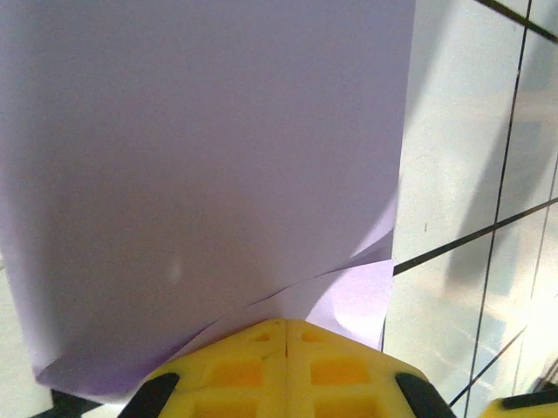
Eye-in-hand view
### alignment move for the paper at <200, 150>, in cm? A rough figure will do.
left 2 centimetres; up 5 centimetres

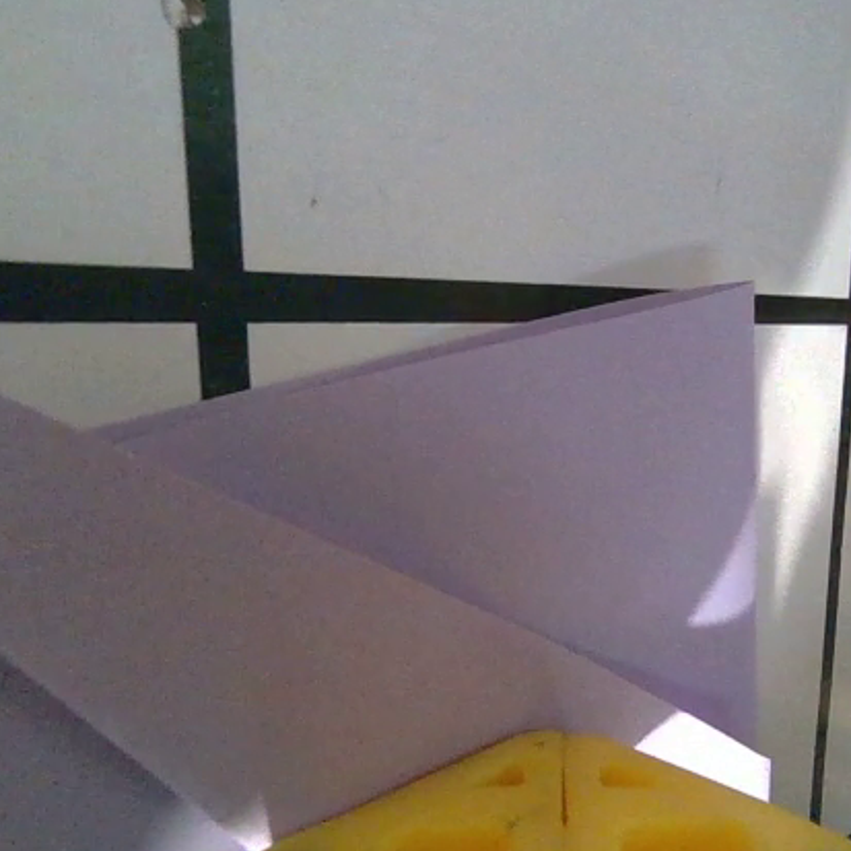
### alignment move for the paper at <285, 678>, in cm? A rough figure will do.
left 2 centimetres; up 3 centimetres

